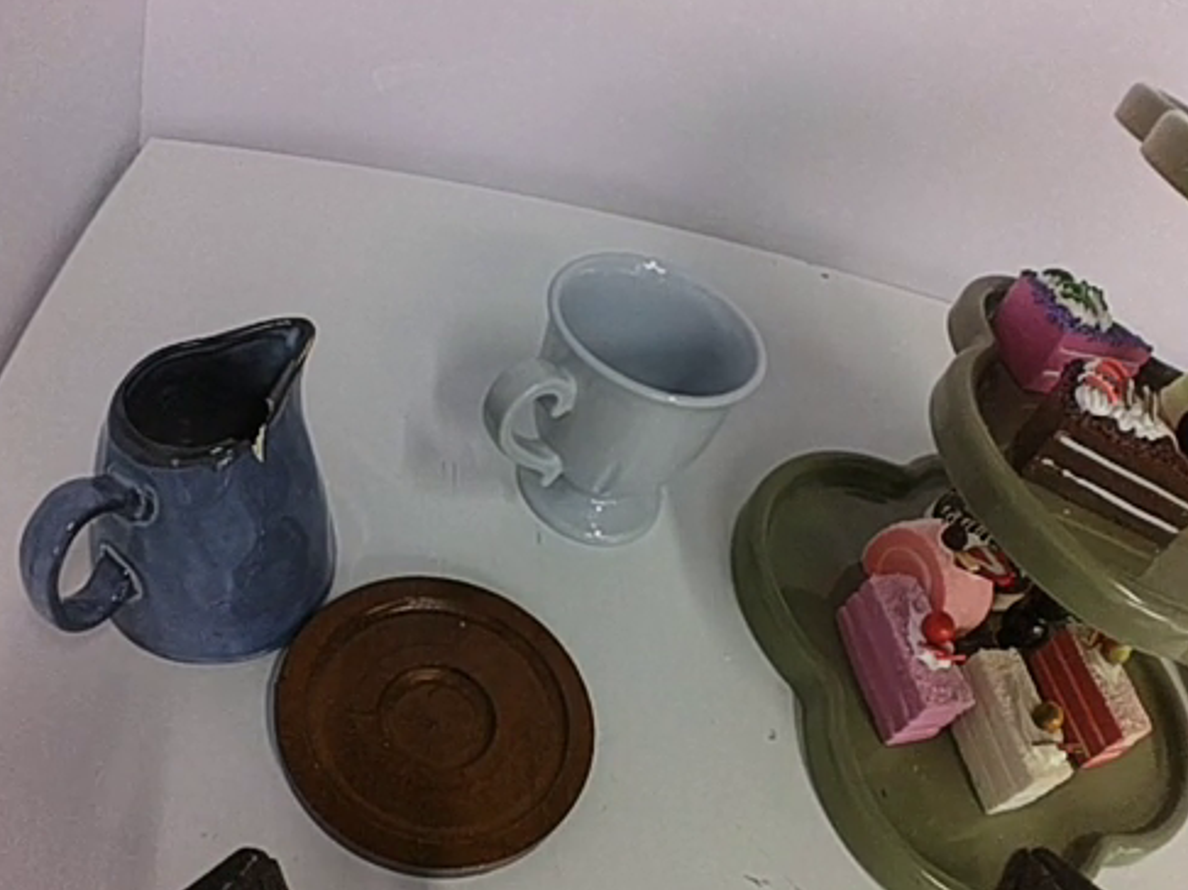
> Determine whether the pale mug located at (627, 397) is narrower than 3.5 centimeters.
No
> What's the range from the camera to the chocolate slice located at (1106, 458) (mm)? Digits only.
248
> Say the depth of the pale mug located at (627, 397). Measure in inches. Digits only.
11.2
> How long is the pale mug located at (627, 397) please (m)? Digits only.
0.117
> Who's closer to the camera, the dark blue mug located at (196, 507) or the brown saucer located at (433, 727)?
dark blue mug
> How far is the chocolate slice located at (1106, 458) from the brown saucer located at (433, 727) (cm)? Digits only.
24.3
